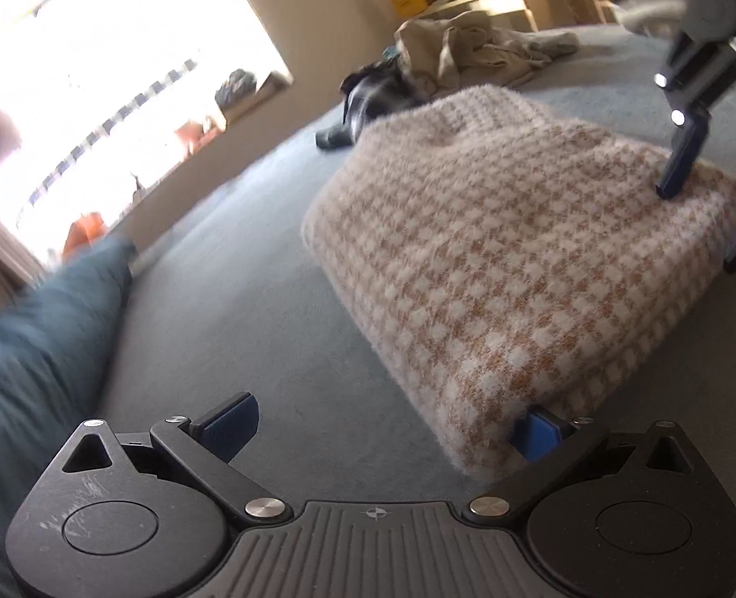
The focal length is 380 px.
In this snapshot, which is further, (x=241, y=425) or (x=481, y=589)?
(x=241, y=425)

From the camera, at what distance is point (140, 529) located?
47mm

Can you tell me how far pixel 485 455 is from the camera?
0.12 metres

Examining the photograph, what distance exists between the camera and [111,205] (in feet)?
6.01

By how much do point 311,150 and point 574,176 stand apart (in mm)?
657

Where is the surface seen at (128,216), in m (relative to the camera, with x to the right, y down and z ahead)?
(-1.040, -0.362, 1.377)

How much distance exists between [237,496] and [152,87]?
8.221 feet

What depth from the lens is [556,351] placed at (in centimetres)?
12.6

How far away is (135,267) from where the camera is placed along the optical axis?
843 millimetres

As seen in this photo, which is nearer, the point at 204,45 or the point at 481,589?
the point at 481,589

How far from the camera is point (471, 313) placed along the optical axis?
0.15m

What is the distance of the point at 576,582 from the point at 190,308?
1.614ft

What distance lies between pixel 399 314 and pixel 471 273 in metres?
0.04

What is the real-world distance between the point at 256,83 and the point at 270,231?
5.242ft

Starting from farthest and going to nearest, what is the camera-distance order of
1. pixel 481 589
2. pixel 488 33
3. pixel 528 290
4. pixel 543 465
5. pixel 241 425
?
pixel 488 33 > pixel 528 290 > pixel 241 425 > pixel 543 465 > pixel 481 589

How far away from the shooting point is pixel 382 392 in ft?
0.70

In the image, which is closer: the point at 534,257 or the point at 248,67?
the point at 534,257

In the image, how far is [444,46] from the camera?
0.46m

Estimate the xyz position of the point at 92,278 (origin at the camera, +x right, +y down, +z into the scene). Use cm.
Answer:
(-51.7, -4.1, 57.2)

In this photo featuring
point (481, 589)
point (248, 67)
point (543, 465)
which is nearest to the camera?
point (481, 589)

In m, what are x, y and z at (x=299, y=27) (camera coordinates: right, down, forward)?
(-0.347, -1.347, 1.503)

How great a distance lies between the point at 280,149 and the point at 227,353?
0.78 meters

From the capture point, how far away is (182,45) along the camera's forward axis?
69.03 inches
